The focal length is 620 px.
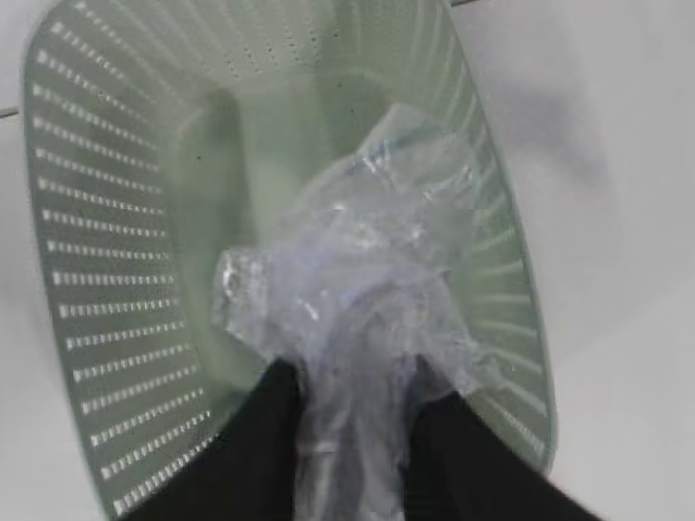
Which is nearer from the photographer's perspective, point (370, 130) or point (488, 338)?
point (488, 338)

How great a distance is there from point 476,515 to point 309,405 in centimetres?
4.8

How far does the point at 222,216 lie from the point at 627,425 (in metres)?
0.205

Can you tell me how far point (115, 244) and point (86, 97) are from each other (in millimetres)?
59

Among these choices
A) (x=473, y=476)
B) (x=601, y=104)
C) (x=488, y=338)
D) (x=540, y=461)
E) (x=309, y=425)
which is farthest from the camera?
(x=601, y=104)

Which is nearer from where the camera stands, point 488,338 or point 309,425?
point 309,425

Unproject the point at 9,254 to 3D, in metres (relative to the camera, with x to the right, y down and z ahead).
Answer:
(-0.167, -0.003, 0.310)

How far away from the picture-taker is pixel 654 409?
10.69 inches

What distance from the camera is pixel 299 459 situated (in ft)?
0.365

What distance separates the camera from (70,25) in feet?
0.708

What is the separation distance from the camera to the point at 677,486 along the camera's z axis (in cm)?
26.9

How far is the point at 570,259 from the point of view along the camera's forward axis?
278mm

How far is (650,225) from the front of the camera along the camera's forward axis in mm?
275

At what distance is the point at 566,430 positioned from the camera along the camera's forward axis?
0.903ft

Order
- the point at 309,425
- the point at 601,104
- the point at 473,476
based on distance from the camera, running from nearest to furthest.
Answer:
1. the point at 473,476
2. the point at 309,425
3. the point at 601,104

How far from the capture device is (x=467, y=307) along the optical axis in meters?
0.271

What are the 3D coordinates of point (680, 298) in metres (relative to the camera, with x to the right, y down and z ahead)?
(0.146, 0.016, 0.272)

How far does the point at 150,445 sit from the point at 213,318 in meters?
0.071

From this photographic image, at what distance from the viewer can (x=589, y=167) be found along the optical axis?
0.279 m

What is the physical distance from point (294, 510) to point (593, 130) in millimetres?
234

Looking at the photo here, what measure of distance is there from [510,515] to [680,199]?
24.8 centimetres

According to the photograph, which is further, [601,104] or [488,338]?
[601,104]

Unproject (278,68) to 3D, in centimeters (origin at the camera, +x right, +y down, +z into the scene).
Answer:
(-3.3, -9.0, 28.9)
